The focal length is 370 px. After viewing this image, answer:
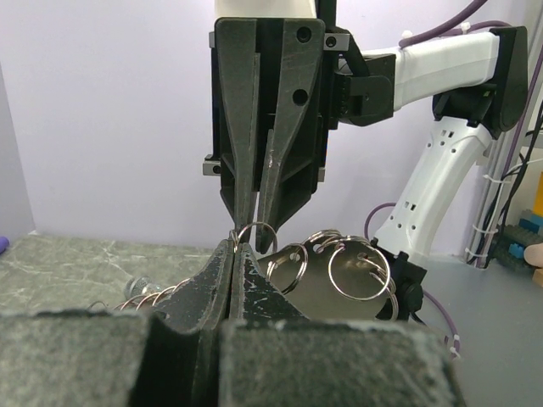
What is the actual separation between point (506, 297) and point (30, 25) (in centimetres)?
105.1

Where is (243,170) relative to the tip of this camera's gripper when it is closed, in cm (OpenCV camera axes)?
(0.1, -3.4, 2.4)

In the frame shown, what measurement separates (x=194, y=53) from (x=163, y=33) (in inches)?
2.77

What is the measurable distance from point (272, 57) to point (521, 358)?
58.0 cm

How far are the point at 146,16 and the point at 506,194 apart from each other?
2.540 ft

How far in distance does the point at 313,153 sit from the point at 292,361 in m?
0.193

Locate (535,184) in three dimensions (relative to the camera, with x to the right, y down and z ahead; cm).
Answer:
(59.5, -4.3, 85.2)

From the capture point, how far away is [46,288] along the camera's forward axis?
0.627 meters

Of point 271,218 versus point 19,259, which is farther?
point 19,259

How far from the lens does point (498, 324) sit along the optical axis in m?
0.608

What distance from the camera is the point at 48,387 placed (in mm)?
29

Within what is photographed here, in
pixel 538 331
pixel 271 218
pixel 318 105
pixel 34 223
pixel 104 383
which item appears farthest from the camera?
pixel 34 223

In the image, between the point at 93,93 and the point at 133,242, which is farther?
the point at 133,242

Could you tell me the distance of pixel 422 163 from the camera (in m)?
0.497

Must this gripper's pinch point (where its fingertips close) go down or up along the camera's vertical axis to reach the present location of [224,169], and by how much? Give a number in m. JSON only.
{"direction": "up", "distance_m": 0.039}

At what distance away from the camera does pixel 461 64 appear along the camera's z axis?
40.7 cm

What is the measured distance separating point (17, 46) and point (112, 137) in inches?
10.08

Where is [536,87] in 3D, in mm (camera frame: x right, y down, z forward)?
(460, -201, 658)

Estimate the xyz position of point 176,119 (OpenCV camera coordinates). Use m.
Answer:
(-0.196, -0.173, 0.749)

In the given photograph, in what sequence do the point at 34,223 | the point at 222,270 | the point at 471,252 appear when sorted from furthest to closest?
the point at 34,223, the point at 471,252, the point at 222,270

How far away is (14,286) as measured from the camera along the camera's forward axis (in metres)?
0.628

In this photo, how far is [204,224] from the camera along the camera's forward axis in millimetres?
828

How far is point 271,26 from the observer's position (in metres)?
0.196

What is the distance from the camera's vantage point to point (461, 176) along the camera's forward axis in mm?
477

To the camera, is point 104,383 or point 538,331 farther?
point 538,331

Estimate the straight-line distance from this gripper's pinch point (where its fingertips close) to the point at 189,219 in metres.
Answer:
0.698

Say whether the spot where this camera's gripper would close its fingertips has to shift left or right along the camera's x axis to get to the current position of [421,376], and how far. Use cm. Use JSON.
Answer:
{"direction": "right", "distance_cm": 2.7}
